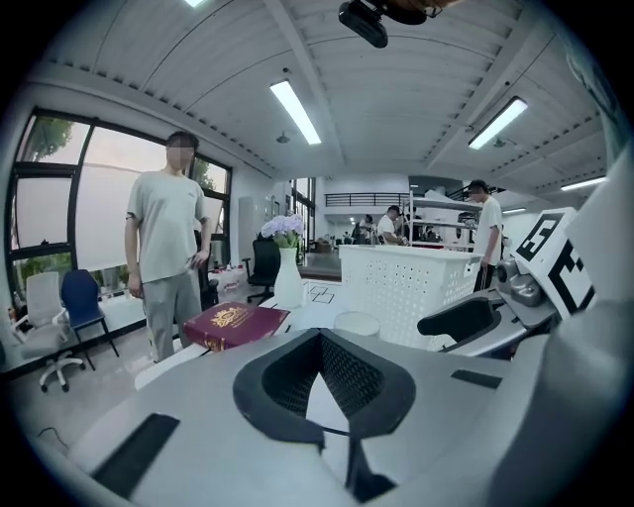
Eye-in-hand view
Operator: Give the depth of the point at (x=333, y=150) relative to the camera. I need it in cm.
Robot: Roughly 272 cm
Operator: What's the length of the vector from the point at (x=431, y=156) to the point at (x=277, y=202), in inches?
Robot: Roughly 139 in
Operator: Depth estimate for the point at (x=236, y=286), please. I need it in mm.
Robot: Roughly 2485 mm
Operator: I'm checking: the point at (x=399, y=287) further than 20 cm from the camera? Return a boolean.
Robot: True
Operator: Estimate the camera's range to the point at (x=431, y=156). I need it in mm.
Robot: Roughly 2292 mm
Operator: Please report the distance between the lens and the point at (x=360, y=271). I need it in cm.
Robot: Roughly 39 cm
